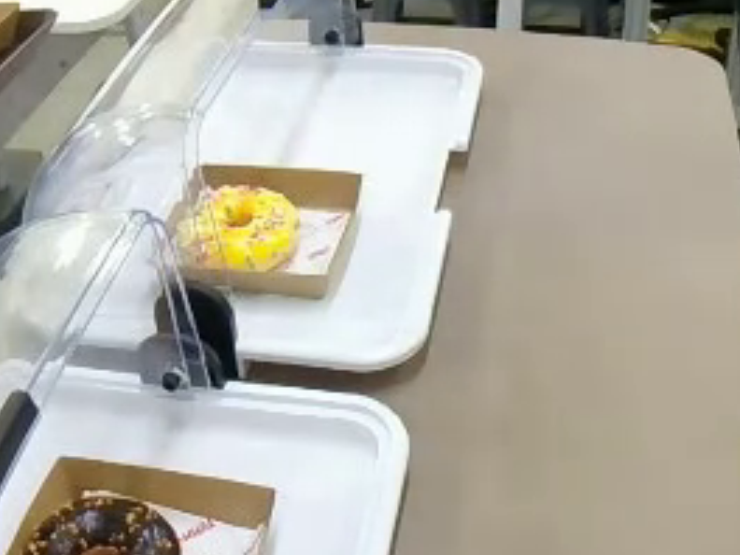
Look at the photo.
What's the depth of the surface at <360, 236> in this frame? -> 802 millimetres
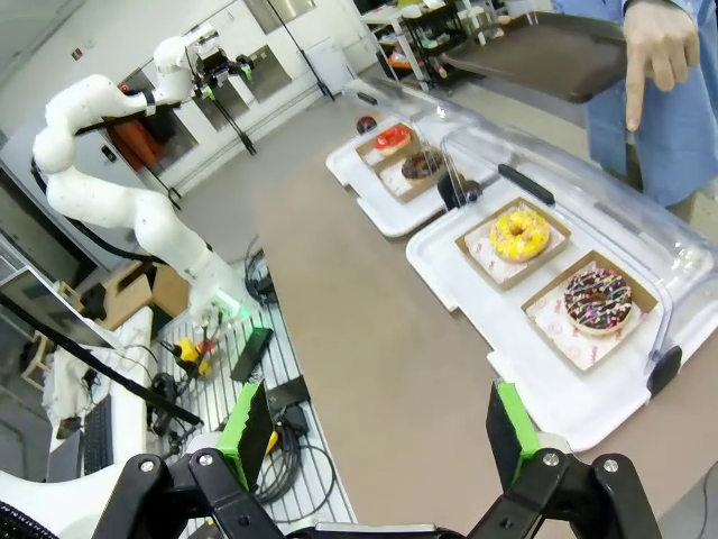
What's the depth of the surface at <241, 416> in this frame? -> 128 millimetres
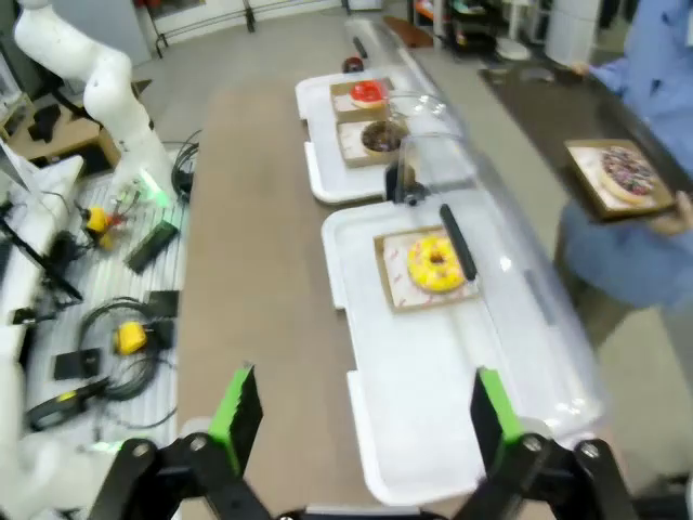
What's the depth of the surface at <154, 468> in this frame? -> 91 millimetres
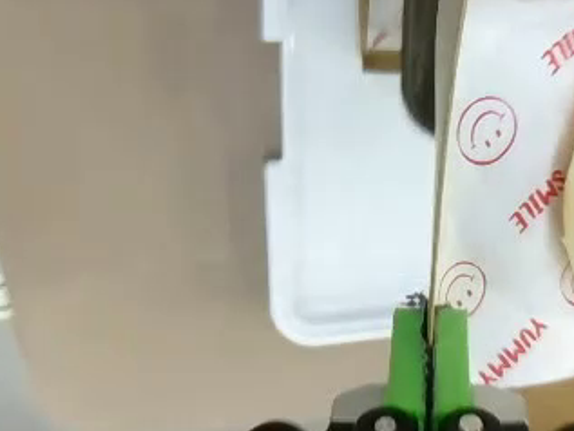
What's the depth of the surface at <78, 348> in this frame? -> 618 millimetres
